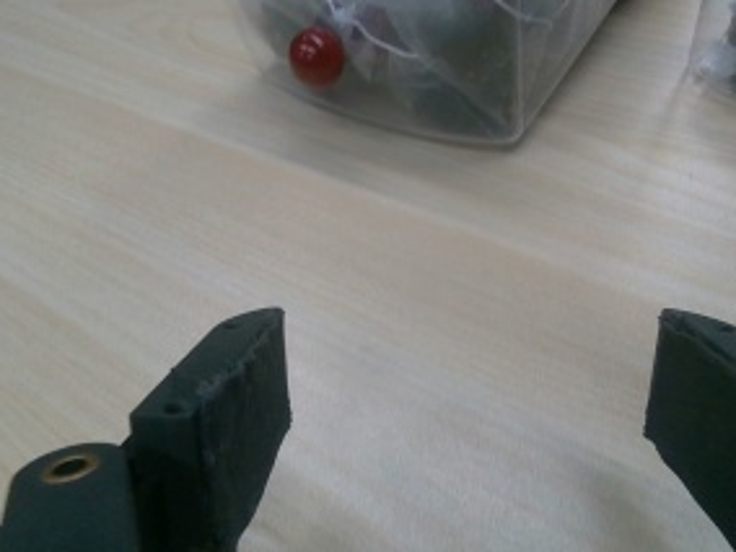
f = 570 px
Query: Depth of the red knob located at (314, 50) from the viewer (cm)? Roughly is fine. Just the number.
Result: 17
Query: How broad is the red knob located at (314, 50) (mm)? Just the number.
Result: 17
